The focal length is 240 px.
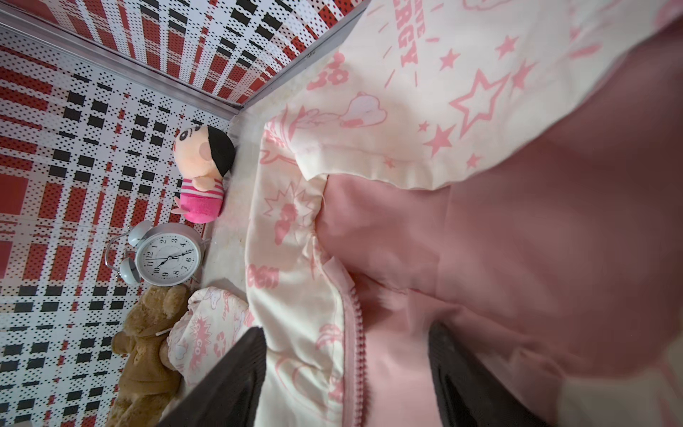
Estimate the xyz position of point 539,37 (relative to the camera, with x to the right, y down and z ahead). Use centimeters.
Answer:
(6.5, -5.3, 7.8)

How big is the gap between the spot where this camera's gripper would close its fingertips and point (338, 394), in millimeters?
30

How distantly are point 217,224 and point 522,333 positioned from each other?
516mm

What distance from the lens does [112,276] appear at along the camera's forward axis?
54.9 centimetres

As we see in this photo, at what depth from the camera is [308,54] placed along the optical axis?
33.2 cm

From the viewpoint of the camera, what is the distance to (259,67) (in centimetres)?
42.5

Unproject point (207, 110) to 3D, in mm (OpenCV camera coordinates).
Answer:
(-343, -238, 606)

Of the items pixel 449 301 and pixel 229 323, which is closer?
pixel 449 301

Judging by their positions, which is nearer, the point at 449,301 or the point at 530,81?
the point at 530,81

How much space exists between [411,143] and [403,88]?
0.03 meters

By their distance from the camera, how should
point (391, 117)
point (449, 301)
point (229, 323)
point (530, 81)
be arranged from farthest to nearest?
point (229, 323) → point (391, 117) → point (449, 301) → point (530, 81)

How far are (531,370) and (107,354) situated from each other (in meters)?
0.82

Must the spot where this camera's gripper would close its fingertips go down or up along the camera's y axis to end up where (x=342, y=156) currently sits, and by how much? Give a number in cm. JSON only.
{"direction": "up", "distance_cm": 7.5}

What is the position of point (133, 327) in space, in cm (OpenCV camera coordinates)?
(-39.6, 20.6, 45.0)

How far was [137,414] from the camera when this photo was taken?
411 mm

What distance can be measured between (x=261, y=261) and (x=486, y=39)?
0.475 feet

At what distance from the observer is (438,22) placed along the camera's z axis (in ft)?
0.39

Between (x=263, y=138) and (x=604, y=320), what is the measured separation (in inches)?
6.72

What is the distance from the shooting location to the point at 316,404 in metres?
0.11

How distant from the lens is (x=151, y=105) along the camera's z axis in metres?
0.56

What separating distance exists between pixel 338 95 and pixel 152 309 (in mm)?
550

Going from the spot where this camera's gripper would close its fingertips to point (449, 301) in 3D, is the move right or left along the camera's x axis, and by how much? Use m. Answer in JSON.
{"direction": "right", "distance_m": 0.044}

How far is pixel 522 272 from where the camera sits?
0.275 ft

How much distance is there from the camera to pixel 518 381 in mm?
77

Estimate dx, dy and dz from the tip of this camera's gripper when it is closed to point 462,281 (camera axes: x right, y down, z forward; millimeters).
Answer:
(48, -23, 3)

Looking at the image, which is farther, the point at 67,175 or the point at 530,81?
the point at 67,175

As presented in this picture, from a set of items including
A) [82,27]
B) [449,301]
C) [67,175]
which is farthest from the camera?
[67,175]
